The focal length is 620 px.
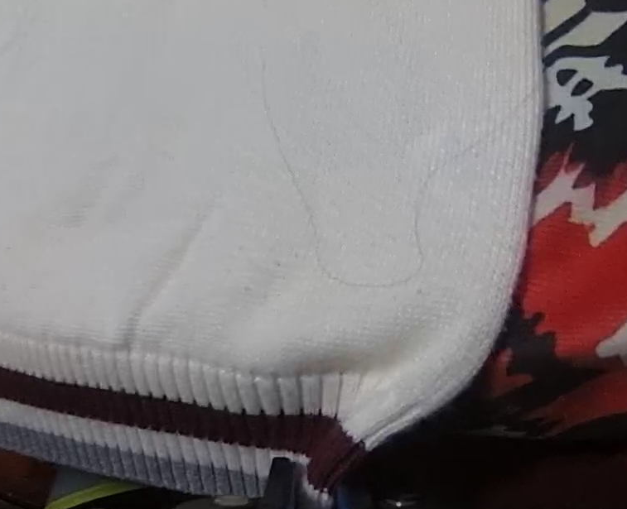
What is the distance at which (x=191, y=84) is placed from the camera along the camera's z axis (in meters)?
0.200

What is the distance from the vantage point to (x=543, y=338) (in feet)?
0.419

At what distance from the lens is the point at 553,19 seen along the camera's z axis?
156mm

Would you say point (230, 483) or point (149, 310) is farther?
point (149, 310)

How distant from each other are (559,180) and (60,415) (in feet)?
0.510

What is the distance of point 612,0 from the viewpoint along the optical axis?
150 mm

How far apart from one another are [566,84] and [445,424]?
92mm

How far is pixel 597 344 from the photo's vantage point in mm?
121

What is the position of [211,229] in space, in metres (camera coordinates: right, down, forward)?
(-0.029, -0.007, 0.175)

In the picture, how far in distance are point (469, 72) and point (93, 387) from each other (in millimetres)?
139

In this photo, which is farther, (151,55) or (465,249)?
(151,55)

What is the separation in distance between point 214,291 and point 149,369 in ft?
0.095

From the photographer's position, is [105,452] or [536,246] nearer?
[536,246]

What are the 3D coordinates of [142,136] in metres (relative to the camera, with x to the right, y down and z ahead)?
(-0.058, -0.041, 0.202)

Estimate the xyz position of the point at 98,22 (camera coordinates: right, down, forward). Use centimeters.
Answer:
(-9.2, -10.3, 24.3)

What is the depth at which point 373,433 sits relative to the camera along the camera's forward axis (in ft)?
0.428

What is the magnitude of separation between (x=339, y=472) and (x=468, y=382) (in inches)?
1.41

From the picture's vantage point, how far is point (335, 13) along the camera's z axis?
18.3cm

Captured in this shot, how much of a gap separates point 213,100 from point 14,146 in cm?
10.6

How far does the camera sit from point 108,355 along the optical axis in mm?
175

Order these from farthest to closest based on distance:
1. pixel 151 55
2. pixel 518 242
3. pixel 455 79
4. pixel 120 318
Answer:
pixel 151 55
pixel 120 318
pixel 455 79
pixel 518 242

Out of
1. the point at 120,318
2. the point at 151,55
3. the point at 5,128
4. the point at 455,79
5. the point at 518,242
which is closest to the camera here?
the point at 518,242

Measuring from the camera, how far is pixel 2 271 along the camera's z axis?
214 mm
